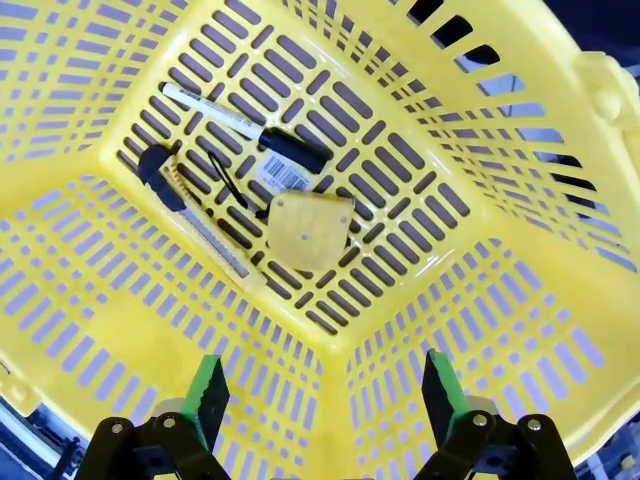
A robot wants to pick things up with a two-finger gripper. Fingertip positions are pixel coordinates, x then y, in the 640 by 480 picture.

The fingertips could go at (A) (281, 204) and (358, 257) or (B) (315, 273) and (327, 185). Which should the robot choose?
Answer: B

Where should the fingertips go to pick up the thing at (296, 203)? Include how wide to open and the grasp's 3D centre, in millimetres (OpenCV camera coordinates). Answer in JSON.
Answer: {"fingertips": [[257, 221], [360, 238]], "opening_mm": 81, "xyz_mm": [-9, -14, 279]}

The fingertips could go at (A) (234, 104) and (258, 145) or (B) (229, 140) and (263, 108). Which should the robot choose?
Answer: B

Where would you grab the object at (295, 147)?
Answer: [[232, 142], [252, 102]]

